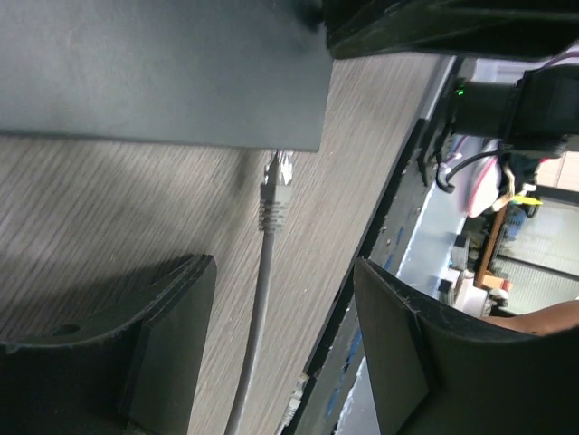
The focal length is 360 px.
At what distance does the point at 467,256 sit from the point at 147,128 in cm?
93.6

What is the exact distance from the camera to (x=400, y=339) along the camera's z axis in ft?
0.29

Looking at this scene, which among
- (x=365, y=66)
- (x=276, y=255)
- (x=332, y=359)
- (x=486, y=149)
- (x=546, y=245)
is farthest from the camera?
(x=546, y=245)

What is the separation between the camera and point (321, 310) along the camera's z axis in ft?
0.91

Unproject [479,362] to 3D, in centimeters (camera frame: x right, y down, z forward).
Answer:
(2.9, 2.1, 5.3)

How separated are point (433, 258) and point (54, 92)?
2.160ft

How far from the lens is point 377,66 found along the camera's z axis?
249 millimetres

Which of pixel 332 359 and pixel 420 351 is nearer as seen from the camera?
pixel 420 351

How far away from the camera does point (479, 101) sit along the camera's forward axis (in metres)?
0.39

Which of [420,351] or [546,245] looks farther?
[546,245]

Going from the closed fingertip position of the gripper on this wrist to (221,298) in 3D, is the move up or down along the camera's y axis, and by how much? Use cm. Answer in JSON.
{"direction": "down", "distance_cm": 2.0}

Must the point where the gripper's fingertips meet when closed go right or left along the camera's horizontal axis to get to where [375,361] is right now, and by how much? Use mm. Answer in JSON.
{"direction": "right", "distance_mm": 30}

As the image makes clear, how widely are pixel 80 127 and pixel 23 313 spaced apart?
0.06m

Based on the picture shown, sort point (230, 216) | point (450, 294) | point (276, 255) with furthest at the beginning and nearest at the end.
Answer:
point (450, 294)
point (276, 255)
point (230, 216)

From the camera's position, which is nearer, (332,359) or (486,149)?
(332,359)

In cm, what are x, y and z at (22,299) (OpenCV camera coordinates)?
(-7.4, 2.2, 9.7)

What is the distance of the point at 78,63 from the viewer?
0.07m

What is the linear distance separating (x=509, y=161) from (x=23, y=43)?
885 millimetres

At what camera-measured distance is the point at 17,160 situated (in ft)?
0.29

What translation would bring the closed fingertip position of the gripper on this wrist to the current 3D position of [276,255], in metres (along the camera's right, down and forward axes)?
(-0.005, 0.002, 0.052)

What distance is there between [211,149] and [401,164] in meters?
0.27

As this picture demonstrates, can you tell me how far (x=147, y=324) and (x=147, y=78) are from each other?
5.8 centimetres

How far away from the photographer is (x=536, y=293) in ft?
10.87

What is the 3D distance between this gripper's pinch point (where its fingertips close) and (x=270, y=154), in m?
0.06

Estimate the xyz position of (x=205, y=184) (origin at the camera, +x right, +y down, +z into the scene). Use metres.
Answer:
(-0.034, -0.014, 0.143)

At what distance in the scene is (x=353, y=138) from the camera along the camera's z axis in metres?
0.25

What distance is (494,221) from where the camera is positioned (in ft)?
8.25
